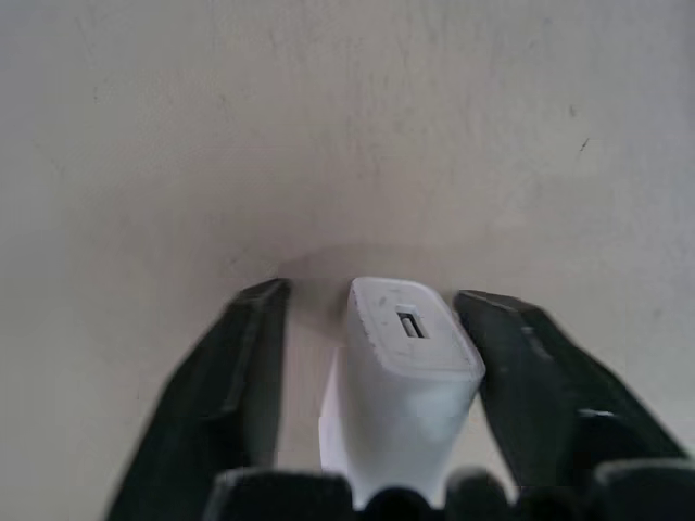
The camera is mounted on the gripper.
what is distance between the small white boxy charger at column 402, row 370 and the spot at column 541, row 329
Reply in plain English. The segment joining the small white boxy charger at column 402, row 370 and the spot at column 541, row 329 has a length of 26 millimetres.
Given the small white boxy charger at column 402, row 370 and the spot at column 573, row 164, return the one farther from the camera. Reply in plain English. Measured from the camera, the farther of the small white boxy charger at column 402, row 370 and the spot at column 573, row 164 is the spot at column 573, row 164.
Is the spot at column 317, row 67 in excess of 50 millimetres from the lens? yes
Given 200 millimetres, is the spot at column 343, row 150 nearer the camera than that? yes
